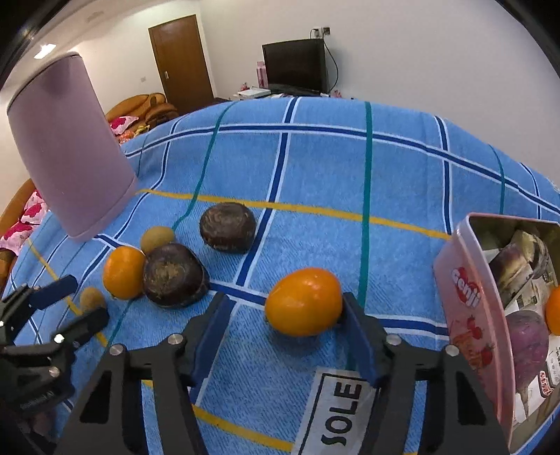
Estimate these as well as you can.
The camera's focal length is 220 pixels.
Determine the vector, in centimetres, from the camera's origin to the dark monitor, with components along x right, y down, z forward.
9.3, -140.8, 128.8
